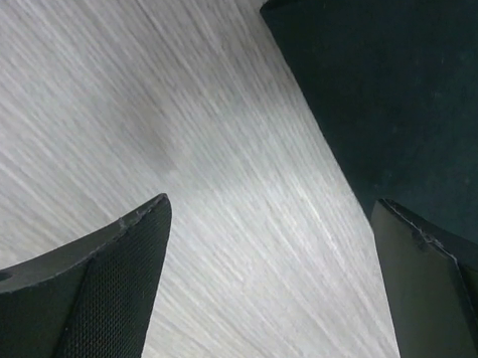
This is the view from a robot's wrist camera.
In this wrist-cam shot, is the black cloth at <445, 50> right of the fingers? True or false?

True.

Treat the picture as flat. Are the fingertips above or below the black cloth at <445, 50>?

Below.

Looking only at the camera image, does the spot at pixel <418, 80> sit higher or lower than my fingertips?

Higher.

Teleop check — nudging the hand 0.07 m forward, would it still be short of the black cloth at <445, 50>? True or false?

False.

